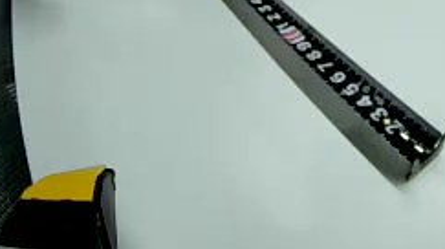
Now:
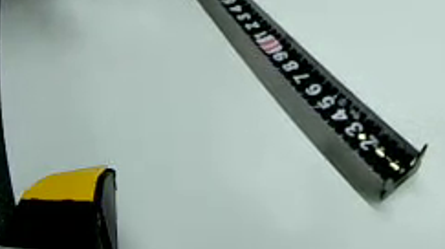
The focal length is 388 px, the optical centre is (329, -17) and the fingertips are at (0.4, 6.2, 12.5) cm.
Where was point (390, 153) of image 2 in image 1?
[414, 136]
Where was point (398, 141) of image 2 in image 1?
[421, 125]
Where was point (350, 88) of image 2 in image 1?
[373, 76]
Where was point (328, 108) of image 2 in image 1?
[353, 95]
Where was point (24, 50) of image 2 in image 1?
[38, 45]
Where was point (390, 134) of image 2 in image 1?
[414, 118]
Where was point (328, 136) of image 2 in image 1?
[354, 121]
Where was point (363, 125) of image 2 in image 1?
[387, 110]
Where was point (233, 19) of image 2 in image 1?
[254, 10]
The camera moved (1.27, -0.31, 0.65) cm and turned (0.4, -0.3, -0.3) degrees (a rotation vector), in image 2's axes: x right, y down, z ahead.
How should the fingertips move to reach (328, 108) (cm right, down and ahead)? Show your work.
In image 1: (353, 95)
Lens distortion: small
Without the rotation = (353, 95) rotated by (-0.4, 0.3, 0.3) degrees = (354, 98)
Disparity in x = 354 − 328 = 26 px
Pixels from centre = 354 − 329 = 25 px
Depth = (focal length × move right − pixels from centre × move ahead) / disparity = (388 × 1.27 − 25 × 0.65) / 26 = (492.76 − 16.25) / 26 = 476.51 / 26 = 18.3 cm
Right of the camera ≈ 0.0 cm
Down from the camera ≈ 6.1 cm
Offset = (right, down, depth) − fingertips = (0.0, 6.1, 18.3) − (0.4, 6.2, 12.5) = (-0.4, -0.1, 5.8) cm
Between the fingers? no
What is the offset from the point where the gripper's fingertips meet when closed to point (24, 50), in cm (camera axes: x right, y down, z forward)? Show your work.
In image 1: (38, 45)
Lens distortion: too large to triangulate
Estimated depth ≈ 21.7 cm
Right of the camera ≈ -22.3 cm
Down from the camera ≈ 4.9 cm
Offset = (right, down, depth) − fingertips = (-22.3, 4.9, 21.7) − (0.4, 6.2, 12.5) = (-22.7, -1.3, 9.2) cm
Between the fingers? no
